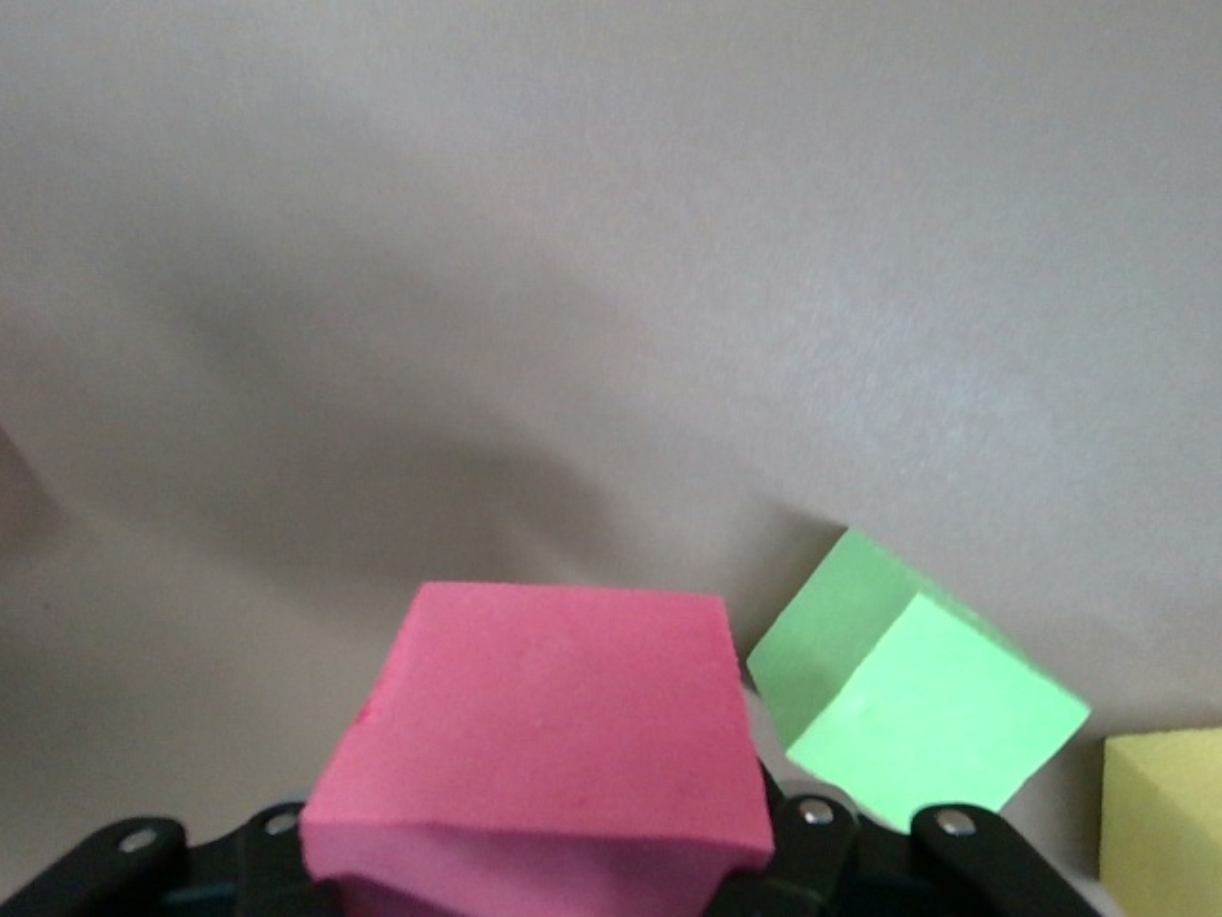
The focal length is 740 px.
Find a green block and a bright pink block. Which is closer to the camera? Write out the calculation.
Green block: at (902, 698), depth ~ 19.5 cm
Bright pink block: at (545, 759), depth ~ 10.3 cm
Depths: 10.3 < 19.5
Closer to the camera: bright pink block
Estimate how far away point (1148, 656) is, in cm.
25.7
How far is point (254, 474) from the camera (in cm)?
24.5
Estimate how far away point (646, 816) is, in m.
0.095
